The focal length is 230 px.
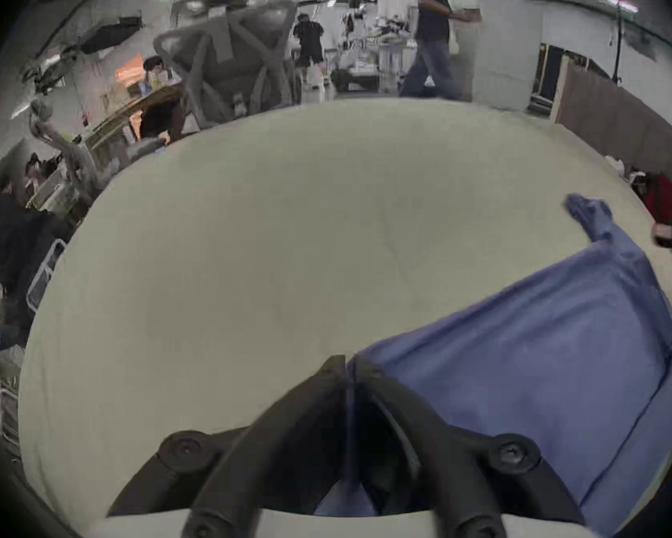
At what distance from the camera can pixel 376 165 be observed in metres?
0.322

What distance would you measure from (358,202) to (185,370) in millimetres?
258

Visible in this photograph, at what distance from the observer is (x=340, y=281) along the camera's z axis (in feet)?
0.672

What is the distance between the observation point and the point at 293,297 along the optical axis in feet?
0.656

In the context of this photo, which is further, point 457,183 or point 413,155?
point 413,155

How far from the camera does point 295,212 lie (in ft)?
0.886

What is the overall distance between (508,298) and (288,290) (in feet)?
0.657

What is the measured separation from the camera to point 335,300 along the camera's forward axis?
194 mm

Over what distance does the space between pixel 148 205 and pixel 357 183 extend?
0.413 meters

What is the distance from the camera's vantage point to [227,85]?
652 mm

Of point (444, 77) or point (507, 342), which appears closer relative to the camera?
point (507, 342)

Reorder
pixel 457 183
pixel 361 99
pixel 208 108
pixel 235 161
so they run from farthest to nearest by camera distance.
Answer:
pixel 208 108 > pixel 361 99 > pixel 235 161 > pixel 457 183

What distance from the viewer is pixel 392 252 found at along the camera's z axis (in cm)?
21.8

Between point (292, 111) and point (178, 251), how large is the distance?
55.8cm

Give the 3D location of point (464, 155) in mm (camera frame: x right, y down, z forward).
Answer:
(231, -205, 336)

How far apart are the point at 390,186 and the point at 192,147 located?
0.591 metres

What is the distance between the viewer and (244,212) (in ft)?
0.927

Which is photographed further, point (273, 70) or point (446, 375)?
point (273, 70)

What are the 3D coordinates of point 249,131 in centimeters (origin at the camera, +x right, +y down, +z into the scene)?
(-23.2, -35.6, 50.4)

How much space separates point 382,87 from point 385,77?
0.211 m

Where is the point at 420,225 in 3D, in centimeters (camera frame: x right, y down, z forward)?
(9.3, -4.8, 23.8)

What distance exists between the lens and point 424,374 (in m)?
0.142

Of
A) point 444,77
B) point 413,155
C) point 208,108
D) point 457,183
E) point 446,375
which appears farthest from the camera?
point 444,77
